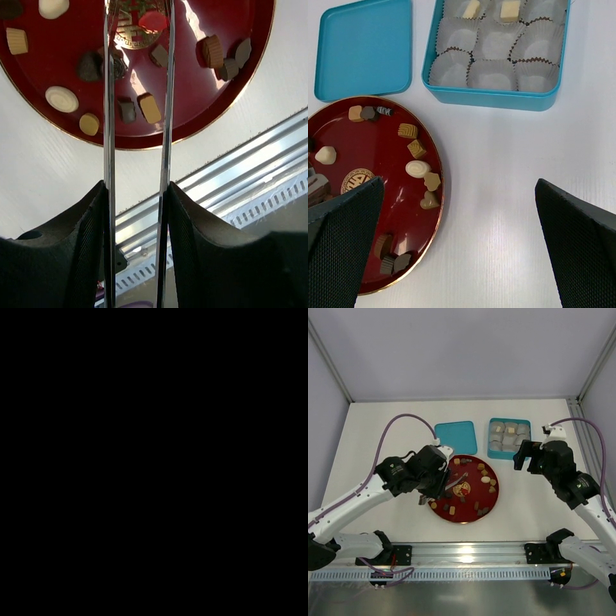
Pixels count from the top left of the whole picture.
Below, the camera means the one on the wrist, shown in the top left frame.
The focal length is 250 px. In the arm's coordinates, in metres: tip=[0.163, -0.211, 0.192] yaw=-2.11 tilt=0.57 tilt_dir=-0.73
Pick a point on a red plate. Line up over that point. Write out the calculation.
Red plate: at (64, 64)
Going straight down, the gripper lands at: (121, 125)
Gap right in the picture ≈ -0.063 m
Gap up in the picture ≈ 0.072 m
Picture right, in the arm's axes = (cos(yaw), sin(yaw)) = (cos(-2.11), sin(-2.11)) = (-0.513, -0.858)
Picture up, in the arm's axes = (-sin(yaw), cos(yaw)) = (0.858, -0.513)
Move = gap right × picture right + gap up × picture up = -0.063 × (-0.513, -0.858) + 0.072 × (0.858, -0.513) = (0.094, 0.017) m
Goal = tip + move = (0.163, -0.211) + (0.094, 0.017) = (0.257, -0.194) m
Length of the move = √(0.094² + 0.017²) = 0.096 m
Lined up to begin with (within 0.02 m)? 0.096 ≥ 0.02, so no
